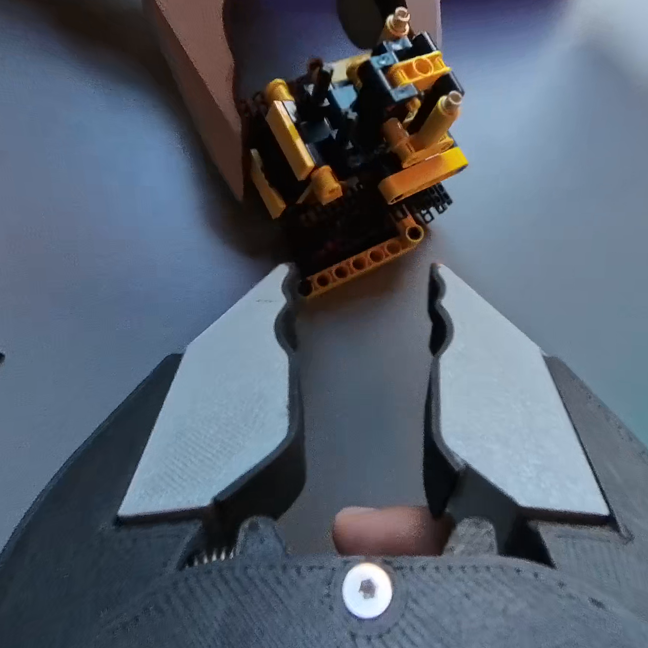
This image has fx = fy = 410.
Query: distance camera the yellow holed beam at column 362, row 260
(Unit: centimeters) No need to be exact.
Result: Depth: 16 cm.
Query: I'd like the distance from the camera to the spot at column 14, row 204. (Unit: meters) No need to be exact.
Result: Looks like 0.18 m.
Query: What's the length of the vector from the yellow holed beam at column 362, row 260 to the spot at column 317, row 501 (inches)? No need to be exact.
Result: Looks like 4 in.
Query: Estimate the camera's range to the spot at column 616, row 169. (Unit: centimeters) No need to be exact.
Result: Maybe 21 cm.
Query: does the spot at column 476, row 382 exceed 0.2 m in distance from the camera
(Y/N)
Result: N
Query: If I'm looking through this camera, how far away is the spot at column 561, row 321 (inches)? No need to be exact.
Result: Roughly 7 in from the viewpoint.
